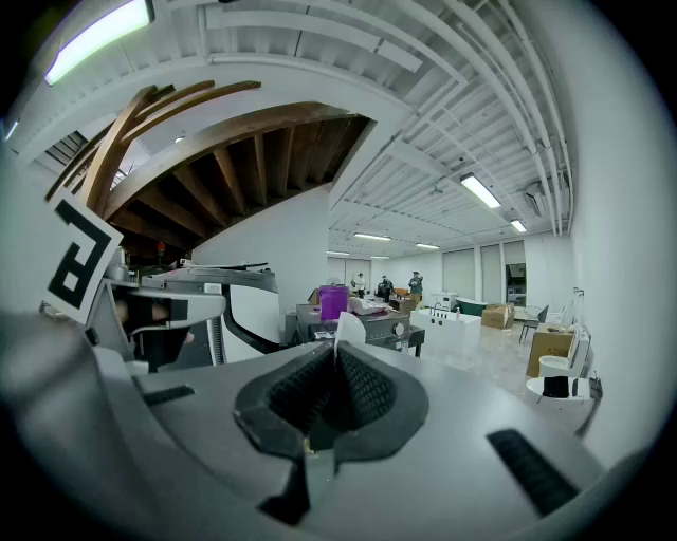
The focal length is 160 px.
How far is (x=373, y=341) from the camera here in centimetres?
75.2

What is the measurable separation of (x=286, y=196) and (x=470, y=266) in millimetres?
6072

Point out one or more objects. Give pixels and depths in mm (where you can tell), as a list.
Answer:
- white scoop (350, 324)
- purple tub (332, 301): 797 mm

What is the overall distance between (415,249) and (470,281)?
7.514 feet

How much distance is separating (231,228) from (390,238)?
427.2cm

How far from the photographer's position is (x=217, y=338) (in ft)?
1.888

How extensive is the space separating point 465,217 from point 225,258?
4.853 meters

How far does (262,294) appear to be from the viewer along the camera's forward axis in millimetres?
748

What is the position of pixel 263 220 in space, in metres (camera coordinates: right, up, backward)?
(-0.949, 0.571, -1.897)

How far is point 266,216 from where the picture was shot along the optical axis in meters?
1.904

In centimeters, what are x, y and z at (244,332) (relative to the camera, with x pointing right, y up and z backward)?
(-44.2, -32.1, -66.1)

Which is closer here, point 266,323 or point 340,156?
point 266,323

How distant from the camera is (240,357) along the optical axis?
2.040 ft

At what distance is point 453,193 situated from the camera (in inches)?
92.84

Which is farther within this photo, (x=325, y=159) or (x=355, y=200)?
(x=355, y=200)

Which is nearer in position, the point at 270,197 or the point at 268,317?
the point at 268,317

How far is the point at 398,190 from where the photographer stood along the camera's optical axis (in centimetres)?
258.0

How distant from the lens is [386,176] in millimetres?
2227
